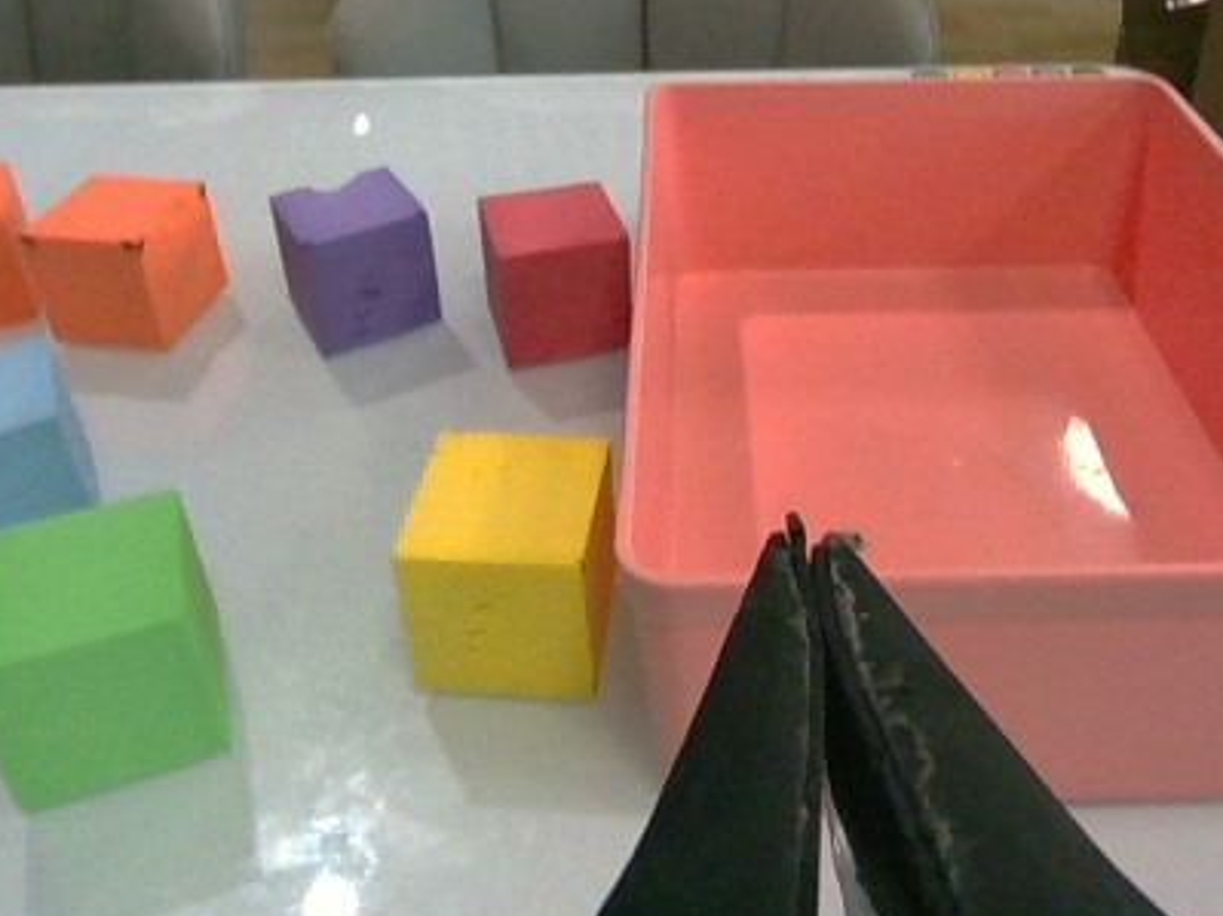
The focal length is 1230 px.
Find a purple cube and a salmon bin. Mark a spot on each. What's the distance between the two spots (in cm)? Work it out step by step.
Purple cube: pixel (357, 240), depth ≈ 56.1 cm
Salmon bin: pixel (997, 329), depth ≈ 59.1 cm
Offset in the image plane ≈ 30.5 cm
Depth offset = 59.1 - 56.1 = 3.0 cm
Total distance = sqrt(offset in the image plane^2 + depth offset^2) = sqrt(30.5^2 + 3.0^2) = 30.6 cm
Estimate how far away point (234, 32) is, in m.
1.02
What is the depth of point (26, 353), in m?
0.48
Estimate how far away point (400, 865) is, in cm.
36.0
